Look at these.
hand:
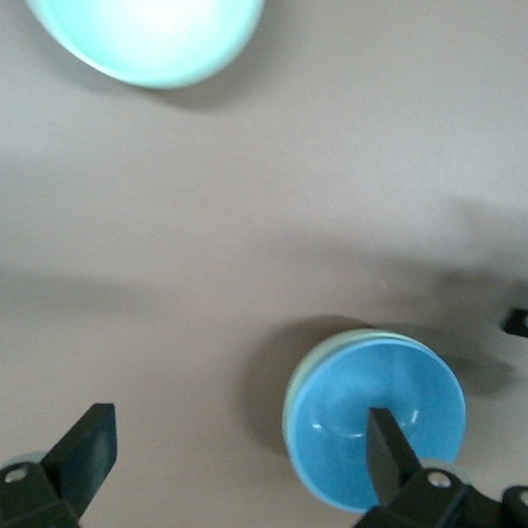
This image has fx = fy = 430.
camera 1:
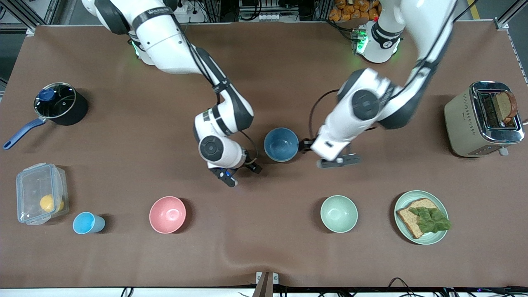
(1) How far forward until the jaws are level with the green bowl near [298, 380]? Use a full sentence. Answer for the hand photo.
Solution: The remaining forward travel before the fingers are even with the green bowl near [298, 380] is 0.15 meters.
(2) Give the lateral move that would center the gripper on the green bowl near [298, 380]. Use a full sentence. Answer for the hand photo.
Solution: The sideways correction needed to align the end effector with the green bowl near [298, 380] is 0.03 meters right.
